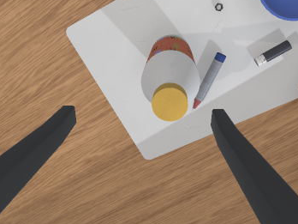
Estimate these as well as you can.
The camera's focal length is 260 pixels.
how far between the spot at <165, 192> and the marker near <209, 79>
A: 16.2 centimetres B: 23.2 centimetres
B: 23.2 centimetres
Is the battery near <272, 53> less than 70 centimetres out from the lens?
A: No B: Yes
B: Yes
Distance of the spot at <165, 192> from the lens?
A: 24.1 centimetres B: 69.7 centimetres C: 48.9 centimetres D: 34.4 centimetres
C: 48.9 centimetres
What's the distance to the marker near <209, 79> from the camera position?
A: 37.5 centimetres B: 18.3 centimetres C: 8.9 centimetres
A: 37.5 centimetres
